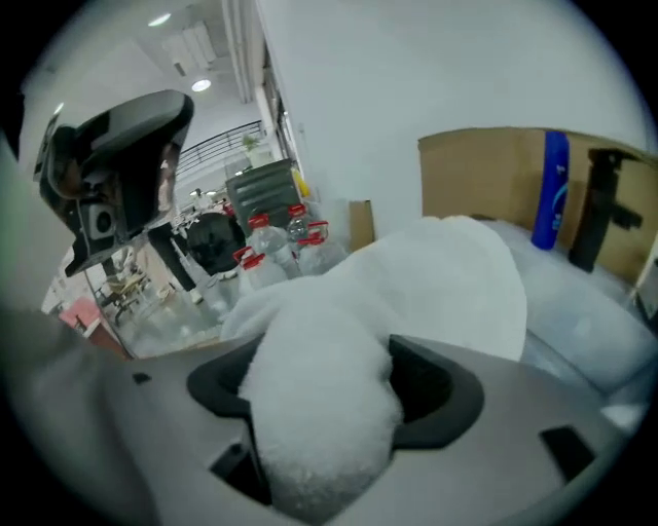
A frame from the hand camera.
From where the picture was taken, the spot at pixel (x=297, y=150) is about 64.2 inches away.
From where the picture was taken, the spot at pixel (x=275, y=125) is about 139.3 inches away.
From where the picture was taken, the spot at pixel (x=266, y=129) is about 148.4 inches away.
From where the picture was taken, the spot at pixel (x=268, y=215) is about 40.7 inches away.
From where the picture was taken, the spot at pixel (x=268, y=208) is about 40.2 inches away.
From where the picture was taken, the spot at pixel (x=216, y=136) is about 150.0 inches away.
